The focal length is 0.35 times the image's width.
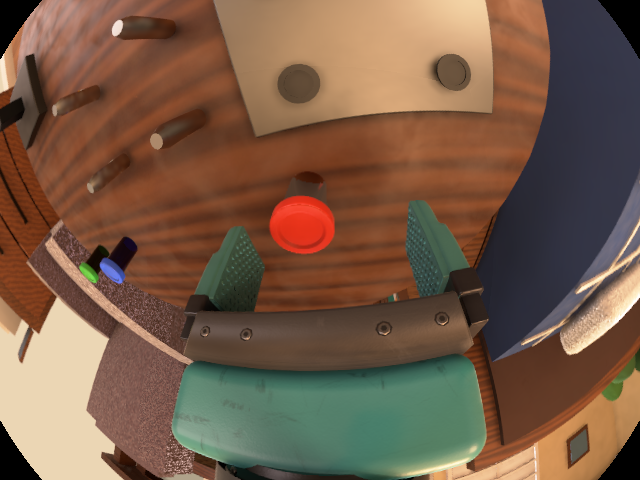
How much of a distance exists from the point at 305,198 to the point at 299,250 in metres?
0.037

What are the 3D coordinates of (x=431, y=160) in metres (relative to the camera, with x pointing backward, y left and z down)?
(-0.152, -0.088, -0.063)

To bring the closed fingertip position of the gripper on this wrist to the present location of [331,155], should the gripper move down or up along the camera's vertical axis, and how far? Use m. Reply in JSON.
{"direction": "up", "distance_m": 0.061}

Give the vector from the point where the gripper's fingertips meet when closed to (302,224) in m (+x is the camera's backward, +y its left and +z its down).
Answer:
(-0.002, 0.015, -0.008)

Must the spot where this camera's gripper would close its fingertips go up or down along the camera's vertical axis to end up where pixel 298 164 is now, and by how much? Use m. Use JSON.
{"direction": "up", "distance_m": 0.056}

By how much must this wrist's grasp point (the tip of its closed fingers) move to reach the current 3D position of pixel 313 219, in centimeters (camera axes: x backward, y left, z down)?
(0.1, 0.9, -1.1)

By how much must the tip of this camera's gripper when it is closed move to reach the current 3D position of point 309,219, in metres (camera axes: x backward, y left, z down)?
(0.001, 0.011, -0.011)

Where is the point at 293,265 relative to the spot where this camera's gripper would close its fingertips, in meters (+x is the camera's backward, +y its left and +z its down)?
(-0.111, 0.034, 0.030)

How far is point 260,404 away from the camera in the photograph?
47mm

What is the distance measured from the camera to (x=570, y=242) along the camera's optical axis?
0.926 ft

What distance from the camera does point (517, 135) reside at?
123 millimetres

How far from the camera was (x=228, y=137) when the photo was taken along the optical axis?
0.478 ft

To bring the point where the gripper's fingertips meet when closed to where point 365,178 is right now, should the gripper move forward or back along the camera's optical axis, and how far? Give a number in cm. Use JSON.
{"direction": "forward", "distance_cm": 3.7}

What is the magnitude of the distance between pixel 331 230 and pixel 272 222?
0.036m

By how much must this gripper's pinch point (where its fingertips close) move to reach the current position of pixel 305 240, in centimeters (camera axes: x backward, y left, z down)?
(-1.1, 1.4, 0.2)

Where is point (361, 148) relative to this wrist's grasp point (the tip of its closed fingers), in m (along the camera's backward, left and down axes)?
(-0.020, -0.026, -0.066)

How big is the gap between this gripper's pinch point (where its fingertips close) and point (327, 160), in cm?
6.5

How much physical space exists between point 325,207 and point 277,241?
0.039 metres

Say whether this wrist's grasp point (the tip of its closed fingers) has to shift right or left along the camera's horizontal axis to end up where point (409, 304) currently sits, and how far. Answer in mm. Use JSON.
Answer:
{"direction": "right", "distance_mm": 22}

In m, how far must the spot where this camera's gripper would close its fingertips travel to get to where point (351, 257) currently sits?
0.105
